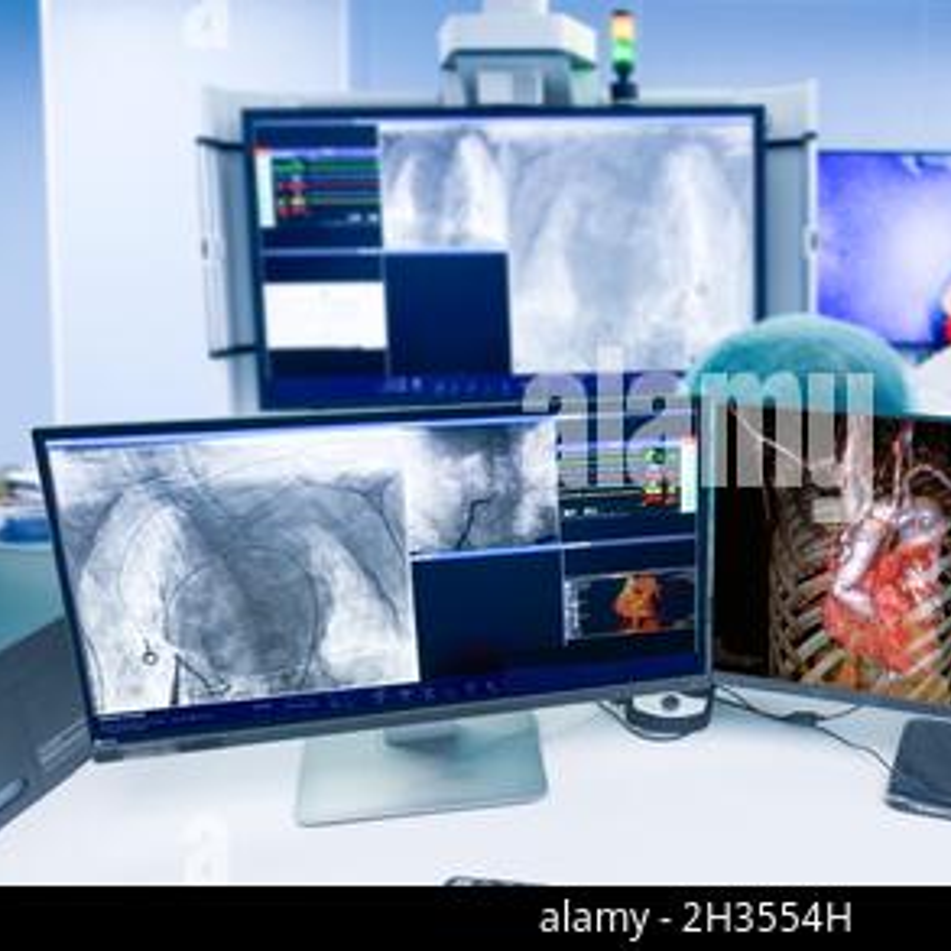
[request] Let me know the depth of the monitor stand at (420, 770).
[reply] Roughly 4.6ft.
[request] From the viewpoint of this shot, is pixel (196, 449) under 8ft away? Write 1 for yes and 0 for no.
[reply] 1
[request] what depth is pixel (326, 676) at
[reply] Estimated at 4.4ft.
[request] For this image, determine the depth of pixel (631, 634).
[reply] It's 4.6ft away.
